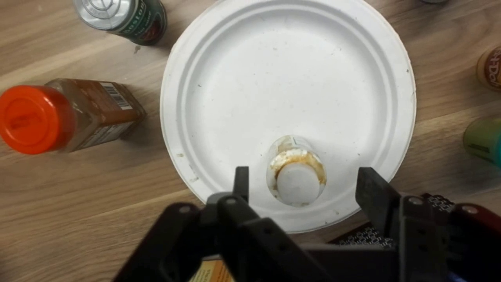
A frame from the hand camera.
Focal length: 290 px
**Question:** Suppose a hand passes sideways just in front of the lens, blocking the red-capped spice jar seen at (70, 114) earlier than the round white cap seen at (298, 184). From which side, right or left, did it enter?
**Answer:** left

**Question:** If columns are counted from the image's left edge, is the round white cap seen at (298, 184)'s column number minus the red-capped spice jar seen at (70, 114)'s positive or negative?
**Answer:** positive

